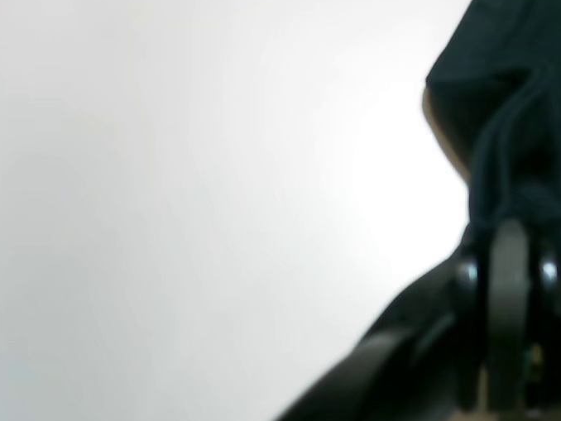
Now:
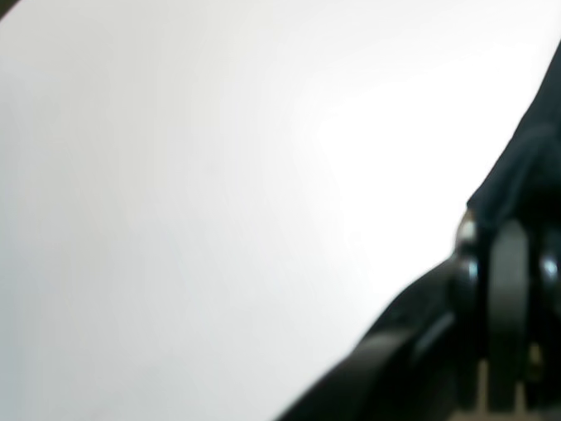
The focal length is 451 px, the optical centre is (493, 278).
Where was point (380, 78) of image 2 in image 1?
out of view
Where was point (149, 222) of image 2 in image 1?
[57, 99]
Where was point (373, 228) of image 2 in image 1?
[325, 99]
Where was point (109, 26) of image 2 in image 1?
out of view
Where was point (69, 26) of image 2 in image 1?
out of view
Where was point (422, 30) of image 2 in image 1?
out of view
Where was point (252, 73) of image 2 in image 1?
out of view
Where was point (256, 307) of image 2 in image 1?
[192, 191]
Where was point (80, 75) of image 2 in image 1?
out of view
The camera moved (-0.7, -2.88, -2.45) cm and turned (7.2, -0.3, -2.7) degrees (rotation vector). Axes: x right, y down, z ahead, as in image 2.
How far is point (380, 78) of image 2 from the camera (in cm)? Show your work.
In image 1: out of view, so can't triangulate
Estimated depth ≈ 24.8 cm
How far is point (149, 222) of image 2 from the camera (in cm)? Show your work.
In image 1: (57, 99)
Lens distortion: too large to triangulate
Estimated depth ≈ 20.1 cm
